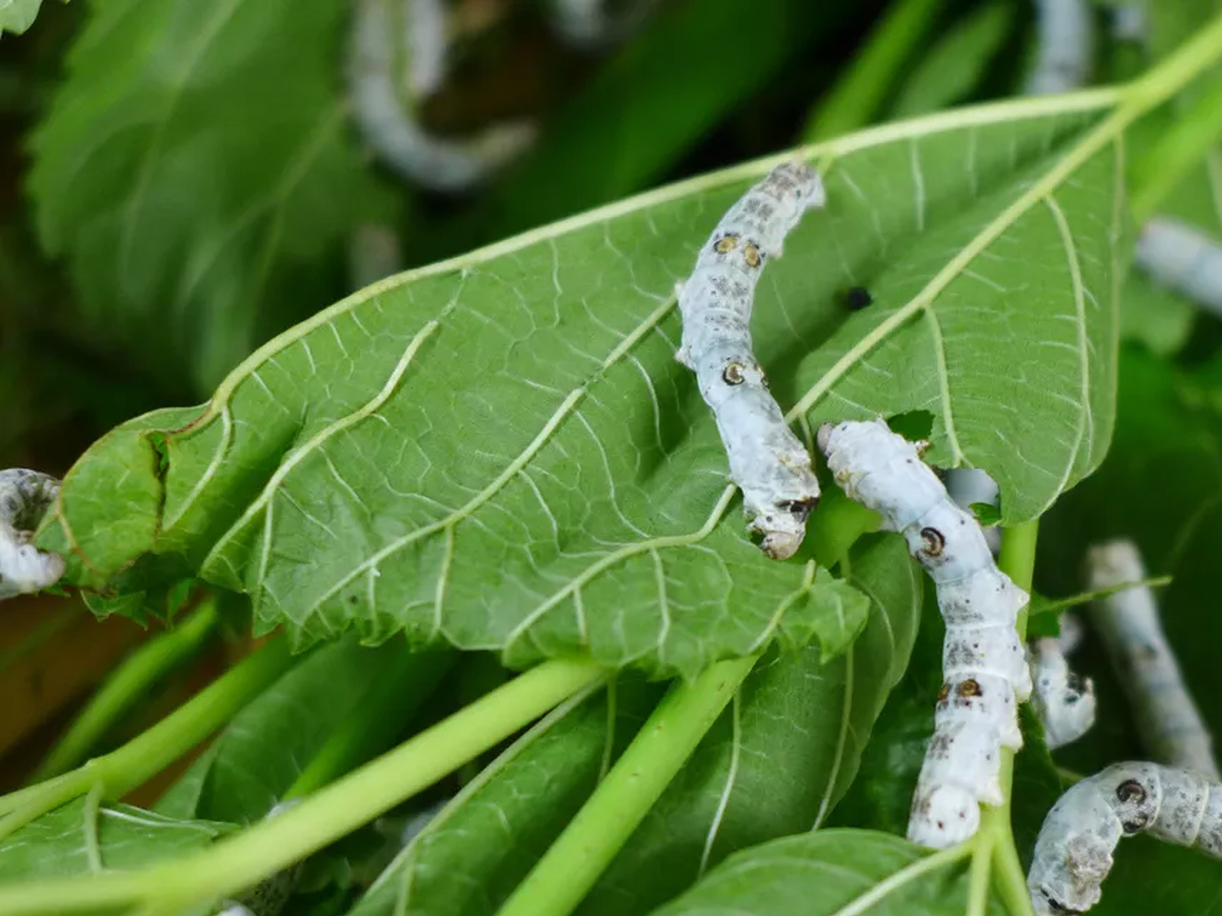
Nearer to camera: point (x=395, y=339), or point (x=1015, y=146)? Point (x=395, y=339)
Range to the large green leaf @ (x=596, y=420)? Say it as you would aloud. Twenty centimetres
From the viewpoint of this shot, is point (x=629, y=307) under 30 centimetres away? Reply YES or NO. YES
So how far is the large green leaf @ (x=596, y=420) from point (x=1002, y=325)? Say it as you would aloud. Five centimetres
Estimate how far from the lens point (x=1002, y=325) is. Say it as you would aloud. Twenty-one centimetres
